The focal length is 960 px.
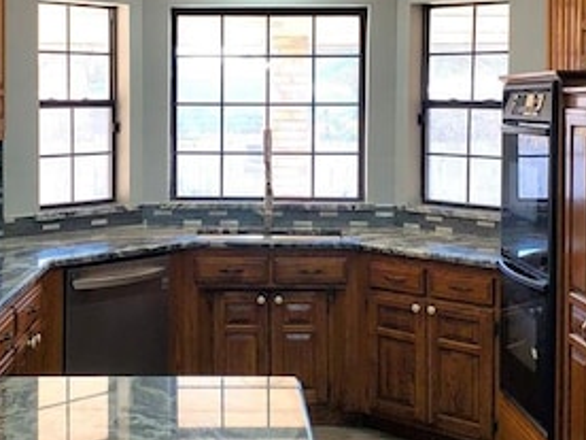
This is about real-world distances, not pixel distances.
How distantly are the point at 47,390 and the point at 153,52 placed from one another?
304 cm

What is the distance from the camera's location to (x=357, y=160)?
5186 millimetres

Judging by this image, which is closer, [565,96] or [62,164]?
[565,96]

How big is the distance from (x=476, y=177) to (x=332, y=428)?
1.42m

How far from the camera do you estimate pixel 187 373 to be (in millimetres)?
4687

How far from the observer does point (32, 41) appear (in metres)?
4.46

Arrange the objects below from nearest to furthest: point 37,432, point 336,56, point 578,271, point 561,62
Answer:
point 37,432
point 578,271
point 561,62
point 336,56

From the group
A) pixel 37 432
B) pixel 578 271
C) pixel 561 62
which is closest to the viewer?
pixel 37 432

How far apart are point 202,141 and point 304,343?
123 centimetres

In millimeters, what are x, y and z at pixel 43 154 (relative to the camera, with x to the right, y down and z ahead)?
(-1243, -327, 4685)

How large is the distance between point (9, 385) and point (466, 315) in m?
2.50

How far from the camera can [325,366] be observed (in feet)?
15.5

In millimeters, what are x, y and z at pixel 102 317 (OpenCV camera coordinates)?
(-843, 430, 4241)

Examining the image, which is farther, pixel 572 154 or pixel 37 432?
pixel 572 154

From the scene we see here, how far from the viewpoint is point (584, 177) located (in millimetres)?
3225

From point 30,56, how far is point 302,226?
166 centimetres

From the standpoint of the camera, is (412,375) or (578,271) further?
(412,375)

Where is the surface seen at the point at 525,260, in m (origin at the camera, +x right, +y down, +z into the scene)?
(0.87, 0.15, 3.74)

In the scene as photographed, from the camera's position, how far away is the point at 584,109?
3219 mm

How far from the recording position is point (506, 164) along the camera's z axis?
4003 millimetres

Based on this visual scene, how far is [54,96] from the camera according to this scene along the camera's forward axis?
471 cm

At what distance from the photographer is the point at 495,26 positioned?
189 inches

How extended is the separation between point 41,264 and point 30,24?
1.27 meters
